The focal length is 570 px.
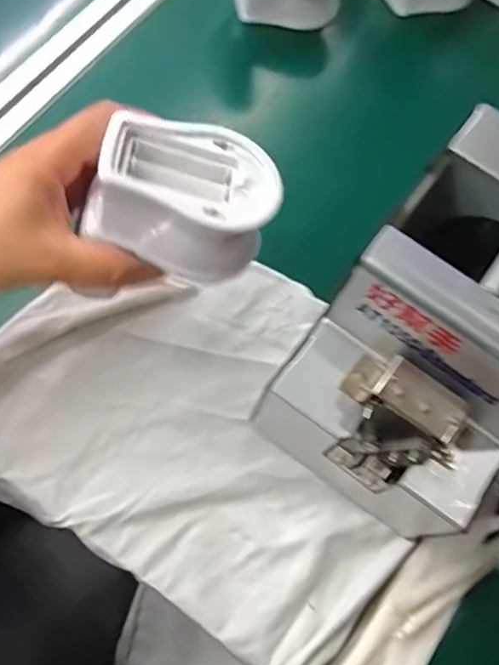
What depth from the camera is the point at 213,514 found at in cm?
35.3

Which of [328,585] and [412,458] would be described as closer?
[412,458]

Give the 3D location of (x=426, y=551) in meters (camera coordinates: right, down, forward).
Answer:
(0.109, 0.137, 0.352)

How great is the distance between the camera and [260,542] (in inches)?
13.79

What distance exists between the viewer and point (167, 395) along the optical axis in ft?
1.251

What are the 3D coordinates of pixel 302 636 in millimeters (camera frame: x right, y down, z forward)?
(31, 182, 330)

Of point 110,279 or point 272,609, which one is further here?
point 272,609

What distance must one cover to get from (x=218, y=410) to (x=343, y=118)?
0.982 ft

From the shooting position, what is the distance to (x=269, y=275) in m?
0.419

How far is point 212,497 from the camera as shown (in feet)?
1.168

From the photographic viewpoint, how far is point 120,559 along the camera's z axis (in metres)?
0.336

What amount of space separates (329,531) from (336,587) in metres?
0.035

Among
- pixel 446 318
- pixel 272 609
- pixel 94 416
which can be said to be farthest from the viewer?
pixel 94 416

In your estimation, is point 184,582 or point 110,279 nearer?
point 110,279

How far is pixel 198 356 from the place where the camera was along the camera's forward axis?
15.65 inches

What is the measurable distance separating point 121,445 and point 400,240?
0.695 ft

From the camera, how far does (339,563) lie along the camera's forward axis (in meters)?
0.352

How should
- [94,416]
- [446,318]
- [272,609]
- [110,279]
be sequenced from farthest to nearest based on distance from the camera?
[94,416]
[272,609]
[110,279]
[446,318]

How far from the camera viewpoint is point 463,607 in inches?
13.56

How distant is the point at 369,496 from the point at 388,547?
33mm

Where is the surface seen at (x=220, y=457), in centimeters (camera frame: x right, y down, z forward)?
(-2.0, 8.2, 36.6)

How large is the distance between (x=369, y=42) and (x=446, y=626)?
477 millimetres

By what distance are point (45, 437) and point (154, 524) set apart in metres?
0.090
